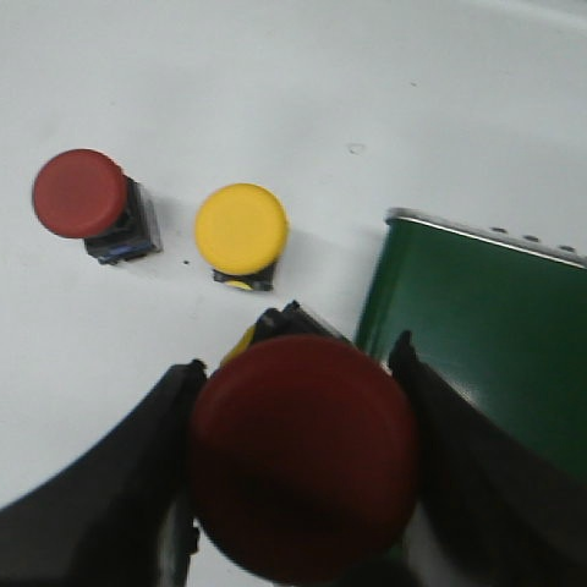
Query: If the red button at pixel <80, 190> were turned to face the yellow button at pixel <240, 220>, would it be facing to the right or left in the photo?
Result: right
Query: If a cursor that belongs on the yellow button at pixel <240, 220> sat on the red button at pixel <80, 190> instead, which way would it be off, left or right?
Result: left
